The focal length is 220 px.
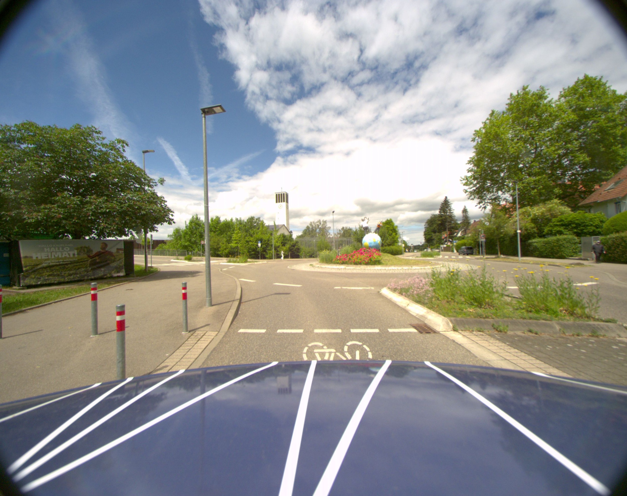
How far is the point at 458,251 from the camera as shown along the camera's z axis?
2459 inches

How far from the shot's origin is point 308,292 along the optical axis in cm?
843

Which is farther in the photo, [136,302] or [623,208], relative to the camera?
[623,208]

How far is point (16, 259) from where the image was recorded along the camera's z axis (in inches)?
342

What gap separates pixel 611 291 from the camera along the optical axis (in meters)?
7.74

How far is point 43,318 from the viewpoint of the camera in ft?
17.6

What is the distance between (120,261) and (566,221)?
38.2 meters

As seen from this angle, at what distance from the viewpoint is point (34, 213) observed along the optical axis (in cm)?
853

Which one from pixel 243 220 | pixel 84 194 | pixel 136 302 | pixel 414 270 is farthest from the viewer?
pixel 243 220

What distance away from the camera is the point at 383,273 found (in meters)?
13.8

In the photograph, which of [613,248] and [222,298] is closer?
[222,298]

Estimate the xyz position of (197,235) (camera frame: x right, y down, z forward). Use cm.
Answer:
(-2427, -303, 4547)

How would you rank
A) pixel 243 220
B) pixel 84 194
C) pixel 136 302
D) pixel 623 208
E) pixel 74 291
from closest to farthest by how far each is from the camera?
pixel 136 302 < pixel 74 291 < pixel 84 194 < pixel 623 208 < pixel 243 220

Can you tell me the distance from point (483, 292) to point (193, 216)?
52.2 metres

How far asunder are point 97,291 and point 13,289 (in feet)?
15.5

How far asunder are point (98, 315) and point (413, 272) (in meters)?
15.0

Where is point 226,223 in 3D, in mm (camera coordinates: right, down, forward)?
(-19335, -5980, 48400)

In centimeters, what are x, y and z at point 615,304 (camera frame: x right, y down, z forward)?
(826, 147, 606)

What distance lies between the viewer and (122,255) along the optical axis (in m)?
11.9

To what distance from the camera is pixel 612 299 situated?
6.52 m

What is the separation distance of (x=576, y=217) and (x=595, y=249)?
7228 millimetres

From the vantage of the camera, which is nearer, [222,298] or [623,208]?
[222,298]

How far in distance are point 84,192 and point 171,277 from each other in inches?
238
